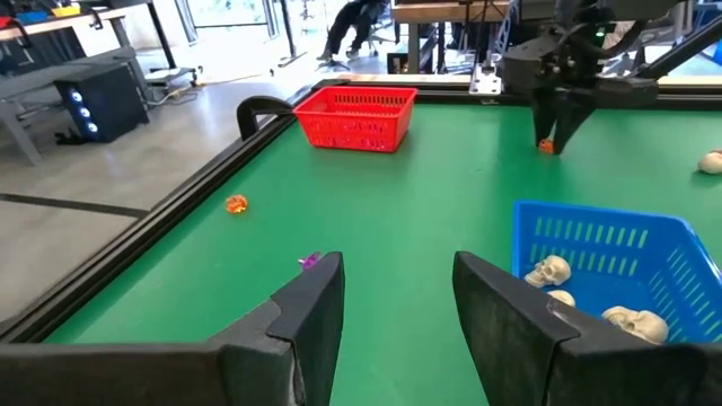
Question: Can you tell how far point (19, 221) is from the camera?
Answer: 1788 mm from the camera.

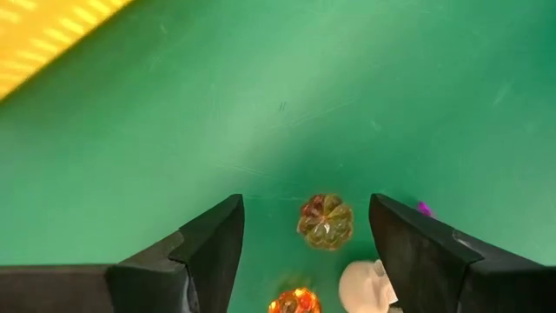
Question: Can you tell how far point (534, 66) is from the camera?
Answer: 120 mm from the camera.

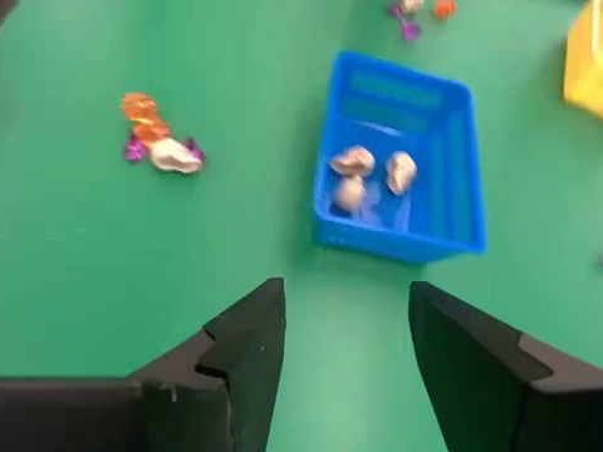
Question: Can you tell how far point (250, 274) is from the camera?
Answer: 276 mm from the camera.

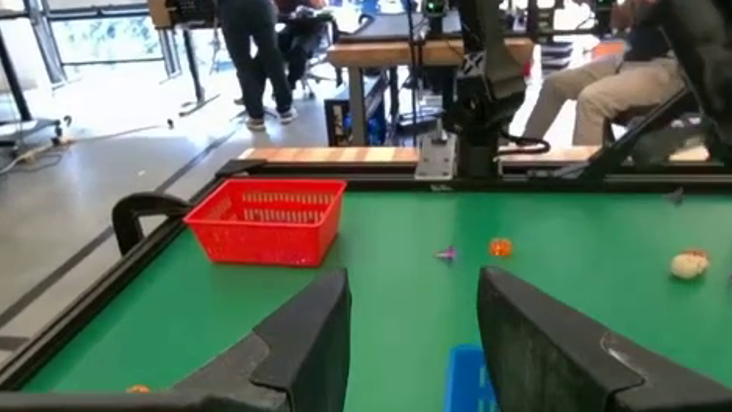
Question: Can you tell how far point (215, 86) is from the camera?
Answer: 3918 mm from the camera.

